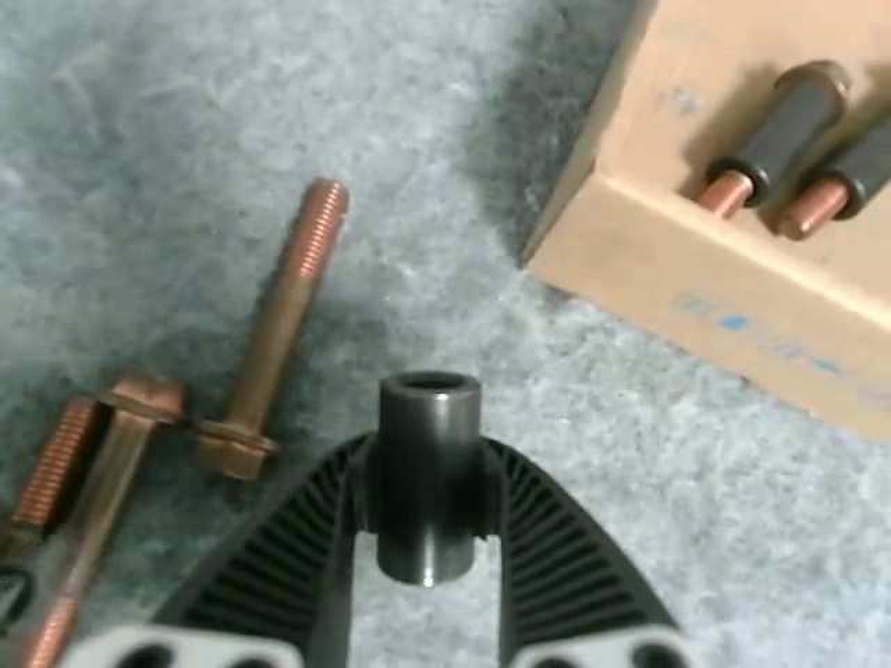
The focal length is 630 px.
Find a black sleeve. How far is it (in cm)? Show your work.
Position in the image: (430, 418)
Endpoints: (412, 372), (438, 582)
Apparent size = √((438 − 412)² + (582 − 372)²) = 212 px
Physical size ≈ 3.8 cm
Distance = focal length × physical size / apparent size = 630 × 3.8 / 212 = 11.3 cm
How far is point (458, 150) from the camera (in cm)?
16.7
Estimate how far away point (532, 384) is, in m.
0.153
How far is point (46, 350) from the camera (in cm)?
14.0
